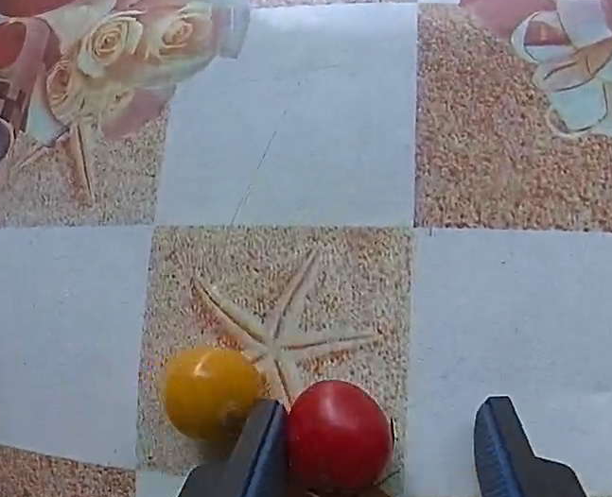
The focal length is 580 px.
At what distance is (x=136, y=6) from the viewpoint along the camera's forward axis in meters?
0.167

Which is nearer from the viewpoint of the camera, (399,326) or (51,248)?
(399,326)

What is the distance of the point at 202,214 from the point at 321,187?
3.1cm

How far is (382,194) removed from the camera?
0.137 m

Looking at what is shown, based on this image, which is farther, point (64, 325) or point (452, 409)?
point (64, 325)

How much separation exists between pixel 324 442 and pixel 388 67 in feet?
0.306

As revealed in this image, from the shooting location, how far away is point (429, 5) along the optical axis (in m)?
0.146

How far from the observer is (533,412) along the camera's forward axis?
0.391 ft

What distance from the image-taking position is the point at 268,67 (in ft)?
0.496

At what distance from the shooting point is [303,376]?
0.131m

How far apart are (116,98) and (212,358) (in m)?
0.084

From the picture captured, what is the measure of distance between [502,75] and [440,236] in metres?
0.046

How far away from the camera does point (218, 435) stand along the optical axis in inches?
4.91

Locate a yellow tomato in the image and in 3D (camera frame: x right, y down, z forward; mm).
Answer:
(208, 392), at (-21, 31, 121)

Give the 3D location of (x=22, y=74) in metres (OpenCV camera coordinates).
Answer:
(-0.095, -0.057, 0.170)

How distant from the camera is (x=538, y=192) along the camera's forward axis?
0.426 ft

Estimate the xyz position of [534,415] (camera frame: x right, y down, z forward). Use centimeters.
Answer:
(5.1, 3.7, 11.9)

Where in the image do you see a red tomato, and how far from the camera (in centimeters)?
(340, 434), 11.0 centimeters
